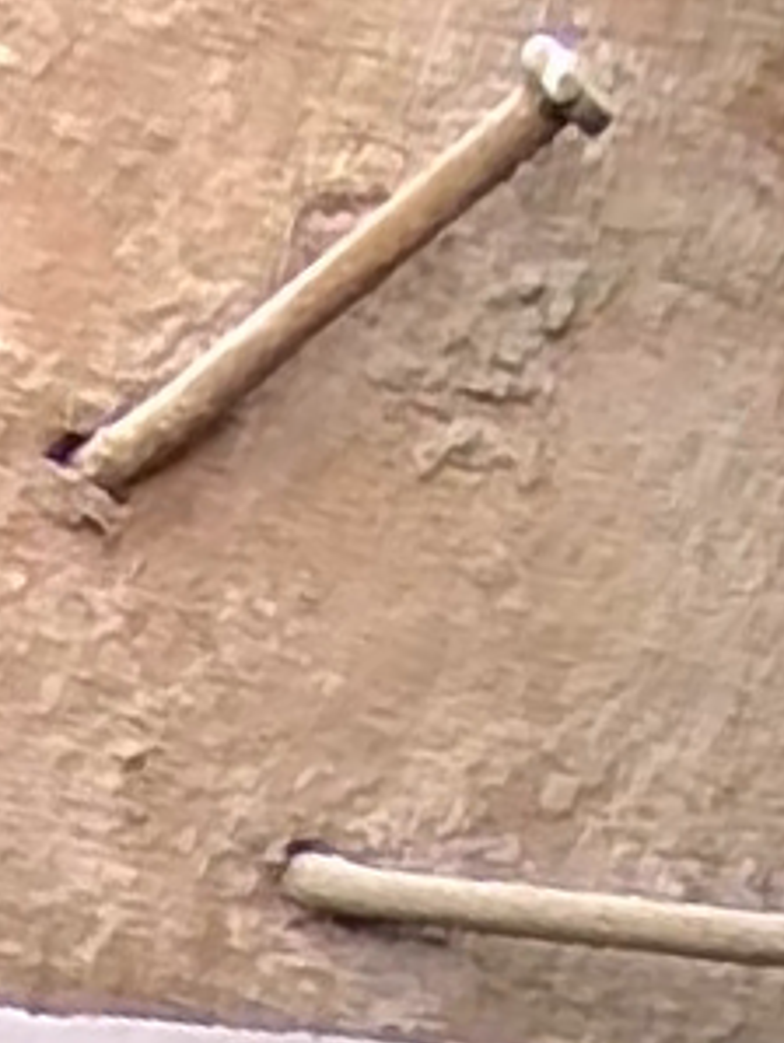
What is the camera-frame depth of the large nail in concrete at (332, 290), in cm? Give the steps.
Edge pixels: (103, 491), (587, 65)
Physical size across the line of sight ≈ 5.9 cm
Size in pixels = √((587 - 103)² + (491 - 65)²) = 645 px
Focal length ≈ 2160 px
Depth = focal length · physical size / size in pixels = 2160 · 5.9 / 645 = 19.8 cm
